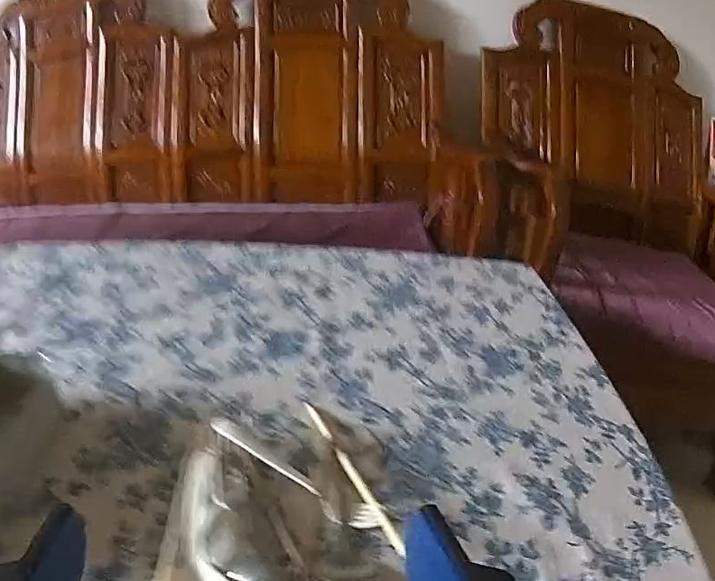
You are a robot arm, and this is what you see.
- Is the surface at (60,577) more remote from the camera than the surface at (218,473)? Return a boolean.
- False
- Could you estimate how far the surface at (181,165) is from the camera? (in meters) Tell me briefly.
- The surface at (181,165) sits about 1.42 metres away.
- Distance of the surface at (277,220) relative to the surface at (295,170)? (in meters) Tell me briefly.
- Straight line: 0.20 metres.
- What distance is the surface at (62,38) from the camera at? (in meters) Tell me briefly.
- Roughly 1.33 metres from the viewpoint.
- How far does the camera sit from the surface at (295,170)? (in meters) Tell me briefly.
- That's 1.43 metres.
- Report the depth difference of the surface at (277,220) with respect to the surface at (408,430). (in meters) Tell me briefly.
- About 0.84 metres further away.
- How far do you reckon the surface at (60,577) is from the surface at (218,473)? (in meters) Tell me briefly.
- ~0.31 metres
